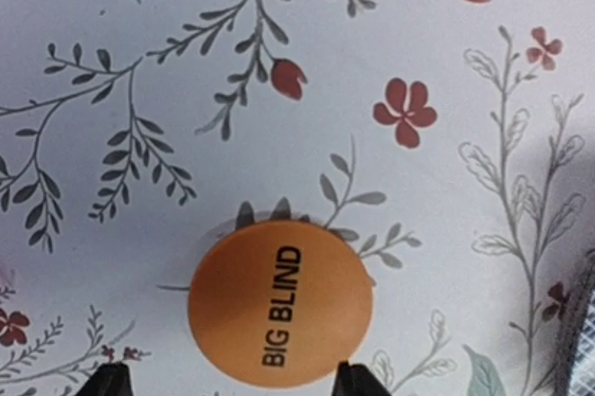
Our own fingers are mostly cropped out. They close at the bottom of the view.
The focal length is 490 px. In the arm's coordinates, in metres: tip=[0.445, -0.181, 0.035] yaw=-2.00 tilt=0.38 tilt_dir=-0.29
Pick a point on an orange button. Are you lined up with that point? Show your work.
Orange button: at (278, 300)
Going straight down, the gripper lands at: (238, 333)
Offset right in the image: about 0.010 m
Offset up in the image: about 0.009 m
Image right, in the arm's axes = (cos(yaw), sin(yaw)) = (cos(-2.00), sin(-2.00)) = (-0.416, -0.909)
Image up, in the arm's axes = (-sin(yaw), cos(yaw)) = (0.909, -0.416)
Move = offset right * image right + offset up * image up = 0.010 * (-0.416, -0.909) + 0.009 * (0.909, -0.416) = (0.004, -0.013) m
Target = tip + move = (0.445, -0.181) + (0.004, -0.013) = (0.449, -0.194) m
Length of the move = sqrt(0.004^2 + (-0.013)^2) = 0.014 m
Lined up (within 0.02 m)? 0.014 < 0.02, so yes
